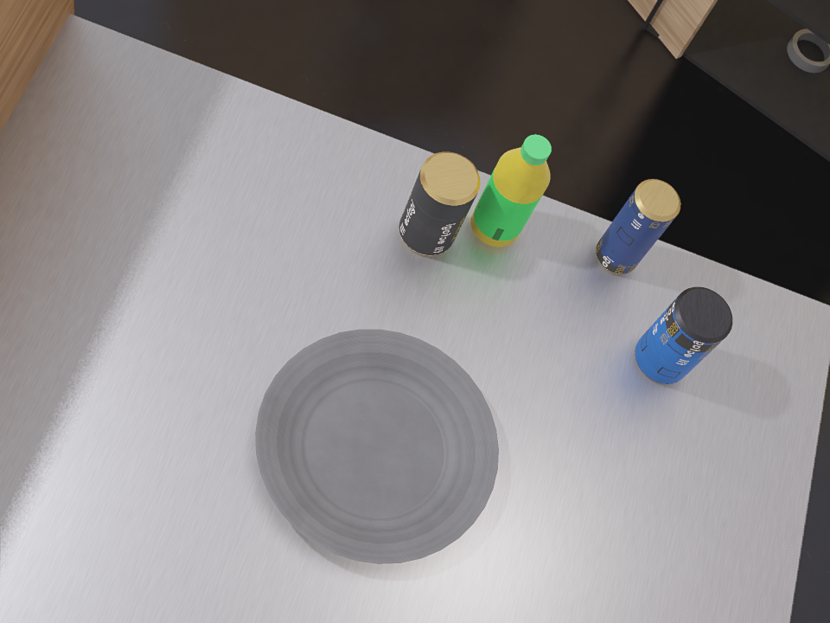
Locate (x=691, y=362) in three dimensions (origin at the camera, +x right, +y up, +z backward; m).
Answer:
(0.299, -0.055, -1.343)

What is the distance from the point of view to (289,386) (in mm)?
1286

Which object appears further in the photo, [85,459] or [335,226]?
[335,226]

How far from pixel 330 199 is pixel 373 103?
1007 millimetres

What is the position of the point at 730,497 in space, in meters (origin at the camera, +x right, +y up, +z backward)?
(0.346, -0.203, -1.358)

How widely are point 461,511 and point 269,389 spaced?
0.764ft

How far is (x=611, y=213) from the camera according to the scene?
239.0 centimetres

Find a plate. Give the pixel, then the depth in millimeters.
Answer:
(377, 446), 1293 millimeters

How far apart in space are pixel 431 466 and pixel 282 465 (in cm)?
15.8

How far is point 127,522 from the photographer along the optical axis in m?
1.209

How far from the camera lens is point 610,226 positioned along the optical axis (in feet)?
4.638

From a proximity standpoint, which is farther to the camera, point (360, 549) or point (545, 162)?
point (545, 162)

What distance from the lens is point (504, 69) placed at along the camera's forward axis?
2.486 meters

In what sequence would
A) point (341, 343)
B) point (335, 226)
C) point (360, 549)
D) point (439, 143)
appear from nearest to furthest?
point (360, 549)
point (341, 343)
point (335, 226)
point (439, 143)

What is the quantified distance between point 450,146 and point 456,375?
3.670 feet

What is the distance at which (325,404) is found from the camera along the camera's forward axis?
1.301 metres

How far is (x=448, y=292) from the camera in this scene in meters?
1.394

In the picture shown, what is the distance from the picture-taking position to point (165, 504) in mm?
1224
